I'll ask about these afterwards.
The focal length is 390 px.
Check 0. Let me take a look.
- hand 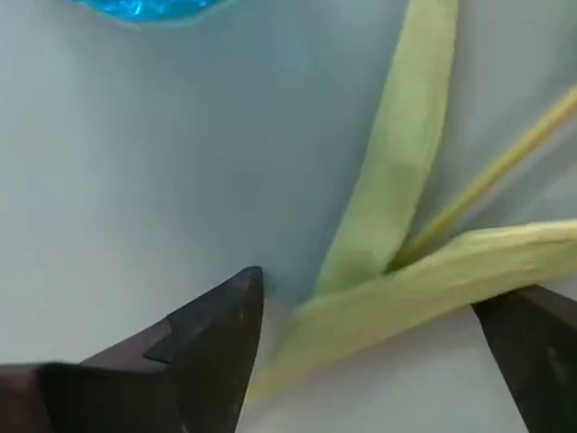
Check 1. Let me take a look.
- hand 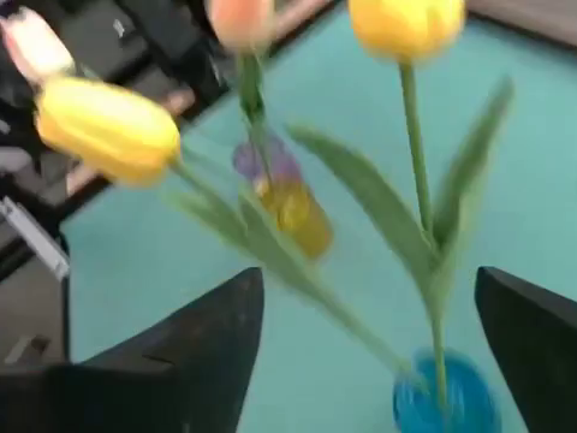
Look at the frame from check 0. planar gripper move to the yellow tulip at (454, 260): 1.5cm right, 1.5cm up
